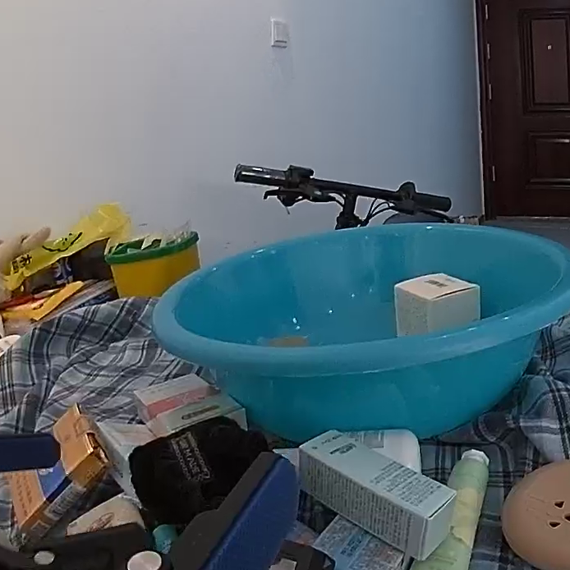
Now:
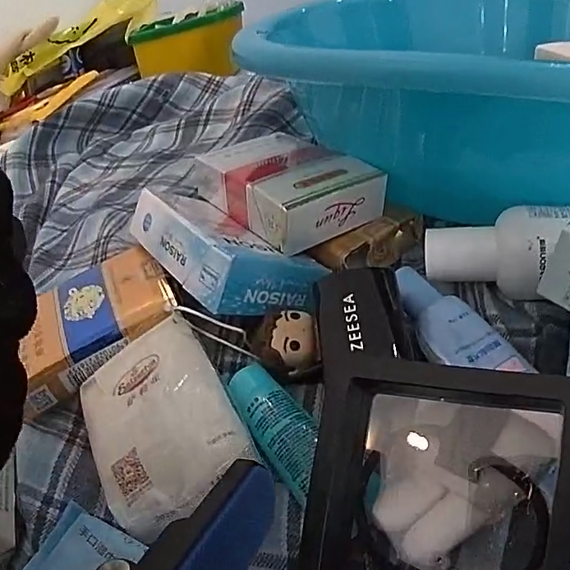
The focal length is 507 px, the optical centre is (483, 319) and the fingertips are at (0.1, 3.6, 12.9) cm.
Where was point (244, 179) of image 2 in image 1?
[156, 411]
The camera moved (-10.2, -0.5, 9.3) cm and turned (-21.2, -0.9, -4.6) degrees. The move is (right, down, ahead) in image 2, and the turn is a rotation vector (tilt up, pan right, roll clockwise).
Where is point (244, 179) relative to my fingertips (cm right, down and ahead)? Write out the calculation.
Same point in image 1: (156, 411)
Lens distortion: too large to triangulate
Depth ≈ 19.5 cm
Right of the camera ≈ -10.3 cm
Down from the camera ≈ -6.0 cm
From the fingertips = (right, down, depth) − fingertips = (-10.3, -6.0, 19.5) − (0.1, 3.6, 12.9) = (-10.4, -9.6, 6.6) cm
Between the fingers? no
